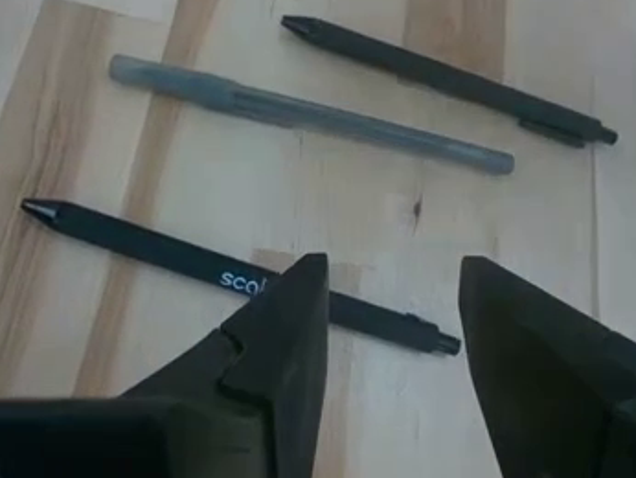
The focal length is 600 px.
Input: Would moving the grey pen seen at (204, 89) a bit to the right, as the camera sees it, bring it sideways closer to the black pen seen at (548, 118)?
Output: yes
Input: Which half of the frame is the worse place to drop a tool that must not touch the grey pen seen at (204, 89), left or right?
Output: left
